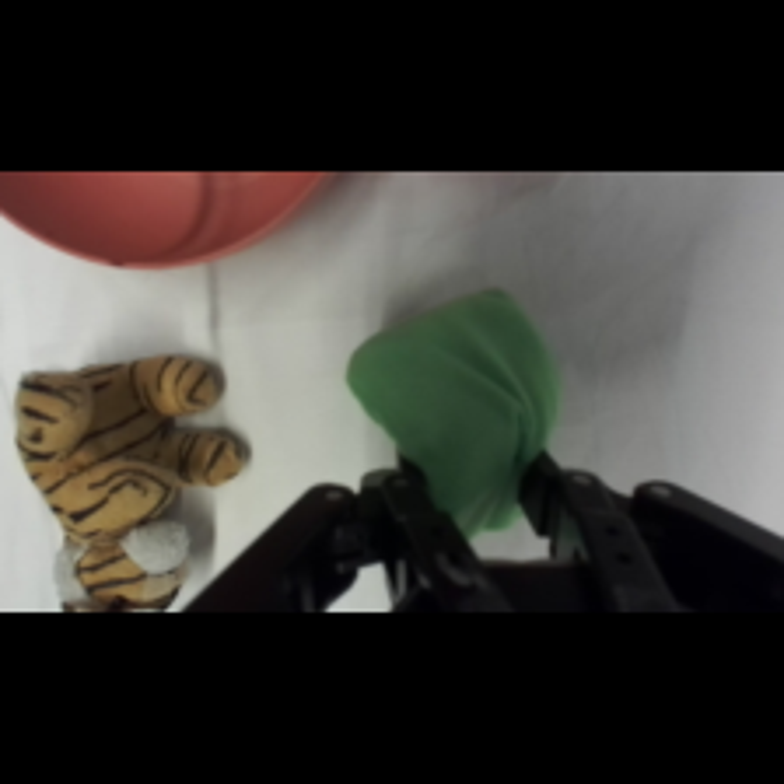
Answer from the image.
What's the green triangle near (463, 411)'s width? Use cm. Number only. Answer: 6.1
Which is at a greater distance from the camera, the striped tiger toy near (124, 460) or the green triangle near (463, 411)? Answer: striped tiger toy
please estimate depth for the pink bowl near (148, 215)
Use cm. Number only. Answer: 18.6
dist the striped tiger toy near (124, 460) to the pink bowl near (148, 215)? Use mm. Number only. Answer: 108
